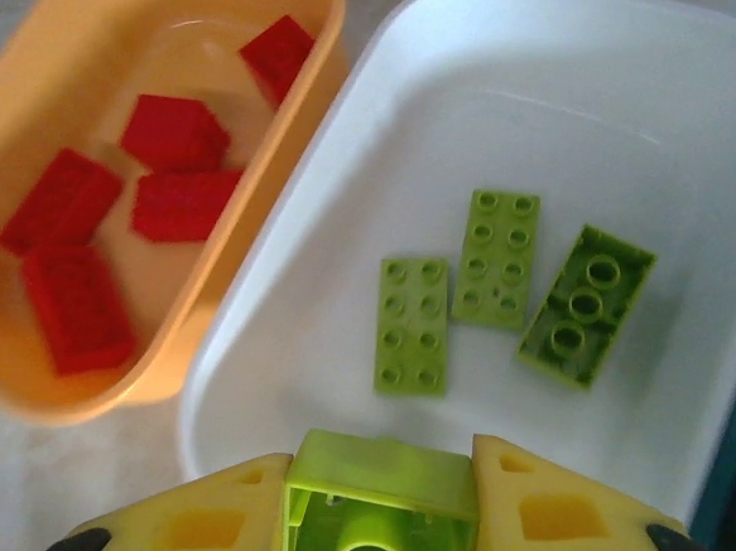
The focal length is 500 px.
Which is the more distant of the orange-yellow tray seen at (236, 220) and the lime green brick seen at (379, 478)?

the orange-yellow tray

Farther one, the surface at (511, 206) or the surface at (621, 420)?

the surface at (511, 206)

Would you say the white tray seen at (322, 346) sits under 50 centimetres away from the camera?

yes

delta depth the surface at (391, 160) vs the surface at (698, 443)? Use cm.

approx. 10.5 centimetres

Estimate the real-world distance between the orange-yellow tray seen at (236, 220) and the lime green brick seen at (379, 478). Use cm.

approx. 14.1 centimetres

